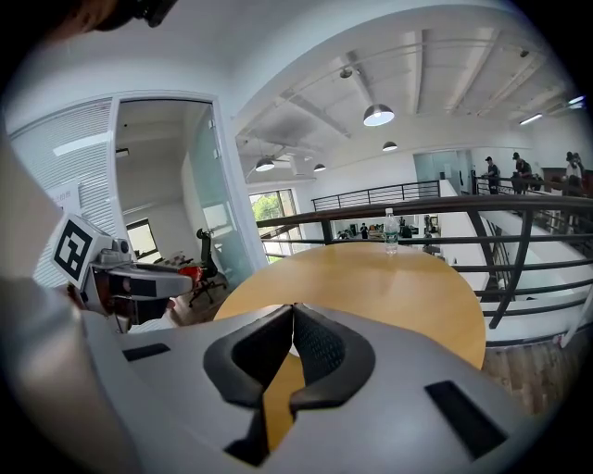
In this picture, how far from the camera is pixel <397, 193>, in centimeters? 504.0
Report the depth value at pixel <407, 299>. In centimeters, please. 35.3
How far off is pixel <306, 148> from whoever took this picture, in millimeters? 5406
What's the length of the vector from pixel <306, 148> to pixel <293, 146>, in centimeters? 74.7
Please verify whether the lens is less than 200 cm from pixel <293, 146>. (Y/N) N
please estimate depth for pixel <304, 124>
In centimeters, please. 388.9
